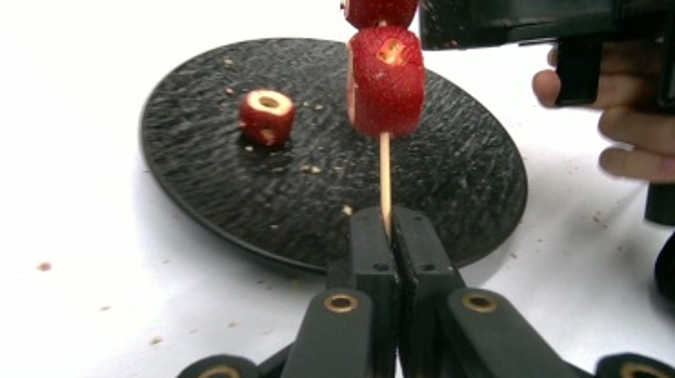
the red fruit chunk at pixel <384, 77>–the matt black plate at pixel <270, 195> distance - 0.11 m
